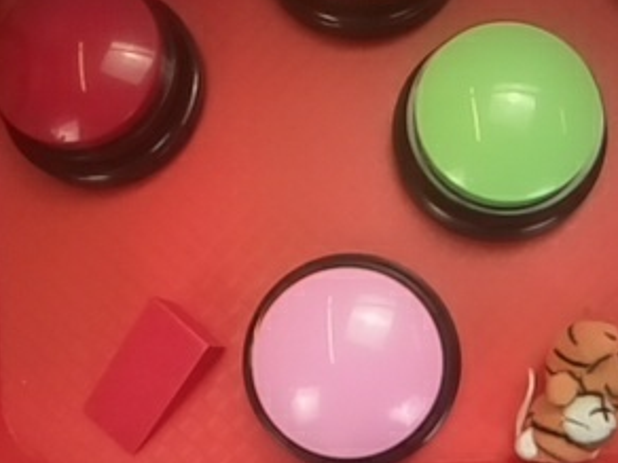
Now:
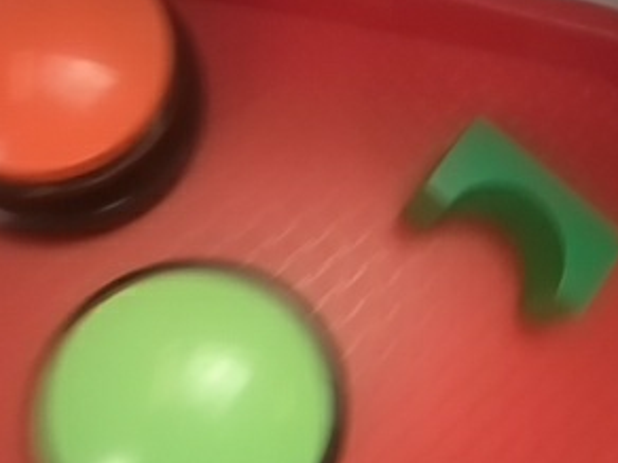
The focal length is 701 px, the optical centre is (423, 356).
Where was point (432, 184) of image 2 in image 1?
out of view
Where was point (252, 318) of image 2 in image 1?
[535, 50]
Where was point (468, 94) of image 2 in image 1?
out of view
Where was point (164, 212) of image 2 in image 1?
[448, 10]
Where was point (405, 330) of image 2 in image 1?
out of view
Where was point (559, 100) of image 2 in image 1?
out of view
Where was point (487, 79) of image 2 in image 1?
out of view
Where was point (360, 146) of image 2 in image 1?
out of view
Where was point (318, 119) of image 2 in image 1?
out of view
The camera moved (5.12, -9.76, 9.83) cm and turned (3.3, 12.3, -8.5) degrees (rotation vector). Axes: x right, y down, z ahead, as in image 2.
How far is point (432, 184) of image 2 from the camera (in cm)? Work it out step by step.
In image 1: out of view, so can't triangulate
Estimated depth ≈ 23.5 cm
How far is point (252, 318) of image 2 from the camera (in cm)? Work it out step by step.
In image 1: (535, 50)
Lens distortion: small
Corrected for the turn = (535, 50) rotated by (-3.3, -12.3, 8.5) degrees = (423, 110)
Shift in y = 110 − 318 = -208 px
Pixels from centre = 110 − 356 = -246 px
Depth = (focal length × move down − pixels from centre × move ahead) / shift = (701 × (-9.76) − (-246) × 9.83) / (-208) = (-6841.76 − (-2418.18)) / (-208) = -4423.58 / (-208) = 21.3 cm
